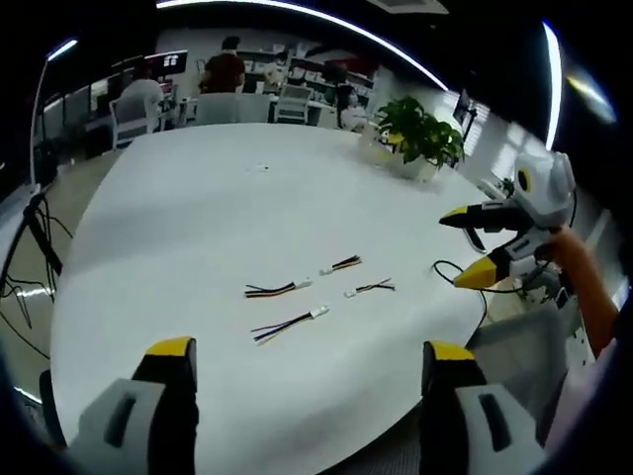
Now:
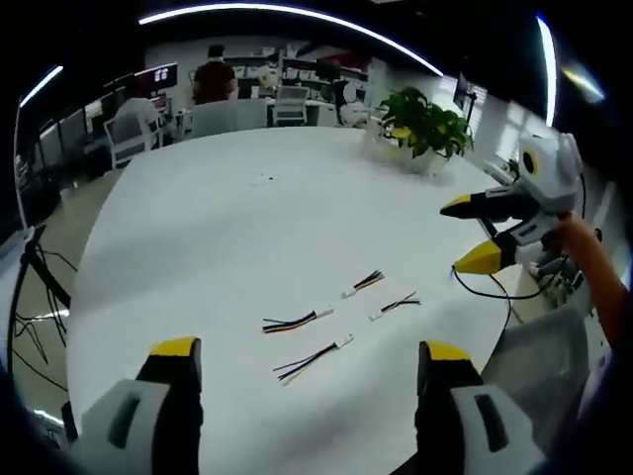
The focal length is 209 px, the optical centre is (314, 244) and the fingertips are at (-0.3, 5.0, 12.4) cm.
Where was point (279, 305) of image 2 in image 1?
[261, 274]
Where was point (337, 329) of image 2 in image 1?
[313, 300]
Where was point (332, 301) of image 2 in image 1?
[310, 275]
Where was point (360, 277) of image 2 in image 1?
[339, 259]
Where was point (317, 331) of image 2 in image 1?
[295, 300]
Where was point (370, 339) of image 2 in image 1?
[343, 314]
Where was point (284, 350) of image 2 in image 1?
[262, 314]
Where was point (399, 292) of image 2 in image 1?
[375, 277]
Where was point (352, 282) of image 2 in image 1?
[331, 262]
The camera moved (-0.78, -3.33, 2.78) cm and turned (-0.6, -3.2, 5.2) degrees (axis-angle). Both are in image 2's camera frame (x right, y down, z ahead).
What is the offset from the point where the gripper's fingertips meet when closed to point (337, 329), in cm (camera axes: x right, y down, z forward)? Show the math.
Same point in image 1: (313, 300)
Lens distortion: too large to triangulate
Depth ≈ 24.2 cm
Right of the camera ≈ 2.9 cm
Down from the camera ≈ 10.4 cm
From the fingertips = (right, down, depth) − fingertips = (2.9, 10.4, 24.2) − (-0.3, 5.0, 12.4) = (3.2, 5.4, 11.8) cm
If I closed now, would that point be between the fingertips? no
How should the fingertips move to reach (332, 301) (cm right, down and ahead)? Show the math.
Same point in image 1: (310, 275)
Lens distortion: small
Without the rotation = (310, 275) rotated by (0.6, 3.2, -5.2) degrees = (324, 273)
Parallax in y = 273 − 301 = -28 px
Pixels from centre = 273 − 244 = 29 px
Depth = (focal length × move down − pixels from centre × move ahead) / parallax = (209 × (-3.33) − 29 × 2.78) / (-28) = (-695.97 − 80.62) / (-28) = -776.59 / (-28) = 27.7 cm
Right of the camera ≈ 2.4 cm
Down from the camera ≈ 7.8 cm
From the fingertips = (right, down, depth) − fingertips = (2.4, 7.8, 27.7) − (-0.3, 5.0, 12.4) = (2.7, 2.8, 15.3) cm
If I closed now, would that point be between the fingertips? no
